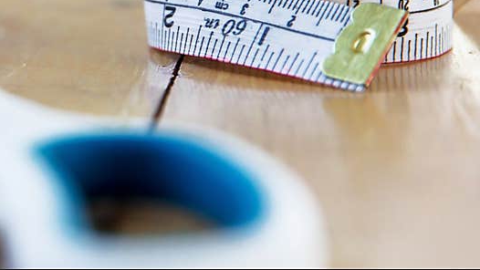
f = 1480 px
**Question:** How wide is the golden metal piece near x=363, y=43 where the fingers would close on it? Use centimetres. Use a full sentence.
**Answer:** The golden metal piece near x=363, y=43 measures 1.0 centimetres across.

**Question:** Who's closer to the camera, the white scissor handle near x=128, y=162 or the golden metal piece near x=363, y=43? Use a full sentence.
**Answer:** Between the golden metal piece near x=363, y=43 and the white scissor handle near x=128, y=162, the nearer to the camera turns out to be the white scissor handle.

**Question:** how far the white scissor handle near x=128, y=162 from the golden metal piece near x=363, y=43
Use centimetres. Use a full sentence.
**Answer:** The direct distance between the white scissor handle near x=128, y=162 and the golden metal piece near x=363, y=43 works out to 8.0 centimetres.

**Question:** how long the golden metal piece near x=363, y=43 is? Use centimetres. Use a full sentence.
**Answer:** End to end, the golden metal piece near x=363, y=43 spans about 1.7 centimetres.

